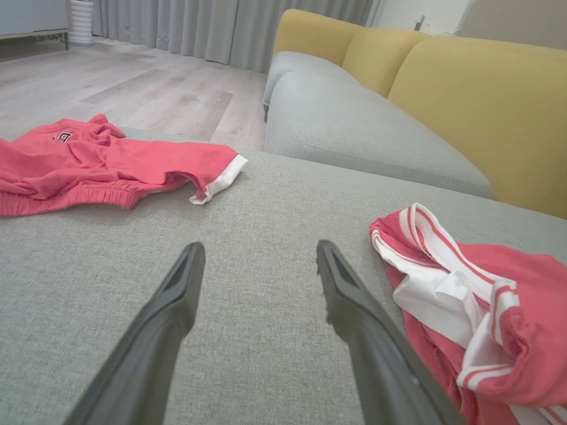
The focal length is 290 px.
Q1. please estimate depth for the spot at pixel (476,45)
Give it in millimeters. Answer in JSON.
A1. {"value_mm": 1109}

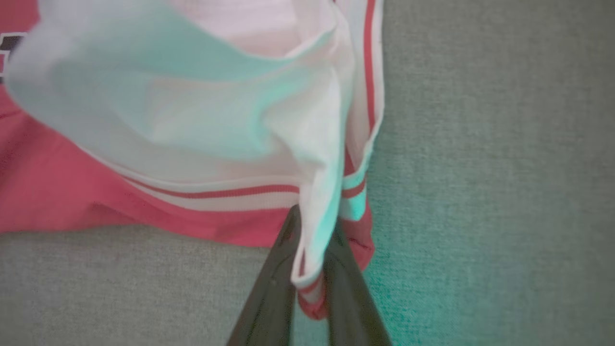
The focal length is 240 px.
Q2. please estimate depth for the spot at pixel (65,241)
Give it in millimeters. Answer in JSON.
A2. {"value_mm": 119}

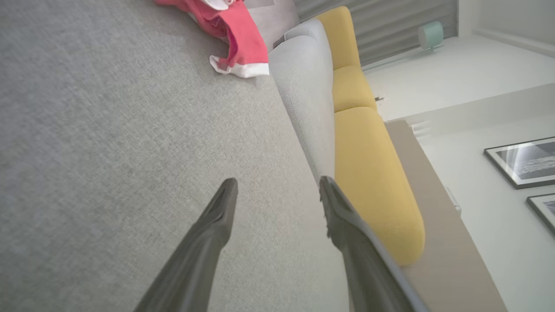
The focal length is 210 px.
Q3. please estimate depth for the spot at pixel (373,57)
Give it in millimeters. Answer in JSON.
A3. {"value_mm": 3360}

